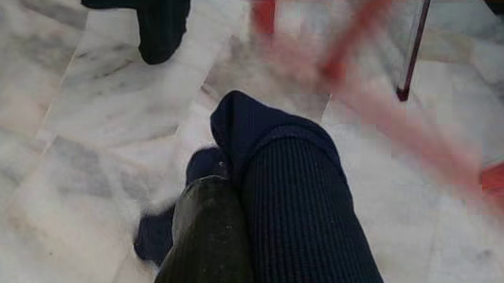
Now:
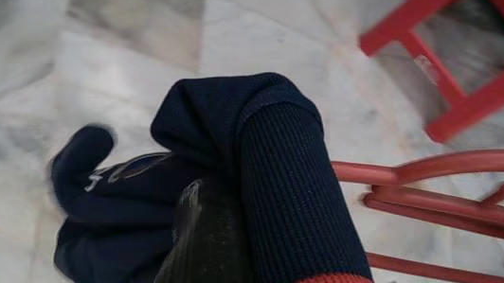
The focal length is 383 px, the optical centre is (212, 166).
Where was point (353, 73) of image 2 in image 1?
[468, 206]
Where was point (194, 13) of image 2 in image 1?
[314, 112]
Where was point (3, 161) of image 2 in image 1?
[109, 199]
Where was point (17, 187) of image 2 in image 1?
[113, 227]
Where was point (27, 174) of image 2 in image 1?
[125, 217]
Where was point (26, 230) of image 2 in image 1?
[107, 269]
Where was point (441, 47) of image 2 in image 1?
out of view
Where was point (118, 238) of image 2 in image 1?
moved
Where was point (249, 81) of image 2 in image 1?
on the gripper
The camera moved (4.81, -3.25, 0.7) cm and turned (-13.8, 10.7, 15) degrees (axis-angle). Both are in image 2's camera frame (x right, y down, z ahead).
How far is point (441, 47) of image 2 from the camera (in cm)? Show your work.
In image 1: out of view, so can't triangulate
Depth by eye ~ 103.3 cm
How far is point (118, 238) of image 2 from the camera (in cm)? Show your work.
In image 1: it moved, so can't triangulate
Depth by eye ~ 13.1 cm
